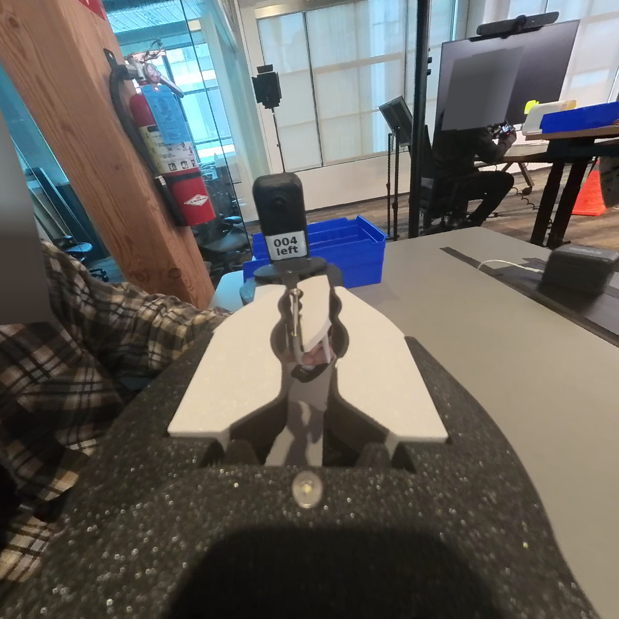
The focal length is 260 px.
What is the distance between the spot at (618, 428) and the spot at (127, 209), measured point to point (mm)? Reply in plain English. Straight-line distance, the spot at (618, 428) to the spot at (127, 209): 930 millimetres.
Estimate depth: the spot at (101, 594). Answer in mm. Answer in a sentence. The spot at (101, 594) lies at roughly 37 millimetres from the camera.
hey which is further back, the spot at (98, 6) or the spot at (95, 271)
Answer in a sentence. Looking at the spot at (98, 6) and the spot at (95, 271), the one further back is the spot at (95, 271).
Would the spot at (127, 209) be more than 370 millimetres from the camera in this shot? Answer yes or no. yes
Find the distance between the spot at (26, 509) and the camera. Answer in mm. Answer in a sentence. Seen from the camera, the spot at (26, 509) lies at a depth of 249 millimetres.
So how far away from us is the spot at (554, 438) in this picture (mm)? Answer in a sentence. From where the picture was taken, the spot at (554, 438) is about 241 millimetres away.
